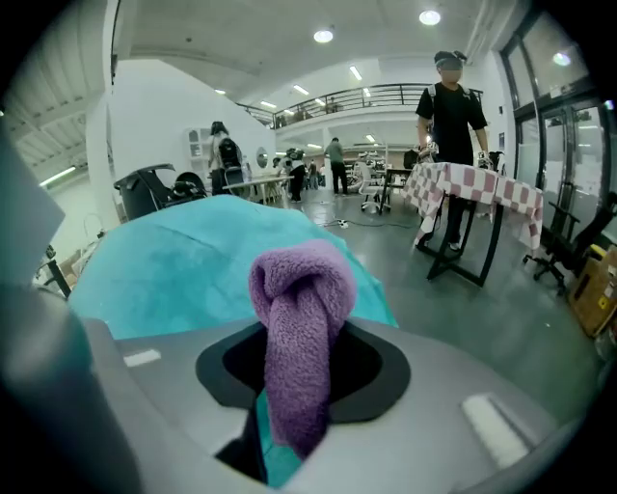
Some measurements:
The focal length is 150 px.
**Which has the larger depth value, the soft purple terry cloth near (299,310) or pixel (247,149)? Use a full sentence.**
When the soft purple terry cloth near (299,310) and pixel (247,149) are compared by camera distance, the farther is pixel (247,149).

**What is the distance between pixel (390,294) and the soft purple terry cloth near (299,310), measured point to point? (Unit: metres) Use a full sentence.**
The segment joining pixel (390,294) and the soft purple terry cloth near (299,310) has a length of 0.958 m.

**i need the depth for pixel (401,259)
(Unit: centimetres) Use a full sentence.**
The camera sees pixel (401,259) at a depth of 112.8 cm.

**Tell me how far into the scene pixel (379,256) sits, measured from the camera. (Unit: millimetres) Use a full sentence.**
Looking through the camera, pixel (379,256) is about 1204 mm away.

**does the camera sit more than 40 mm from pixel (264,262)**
yes

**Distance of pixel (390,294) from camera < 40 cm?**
no

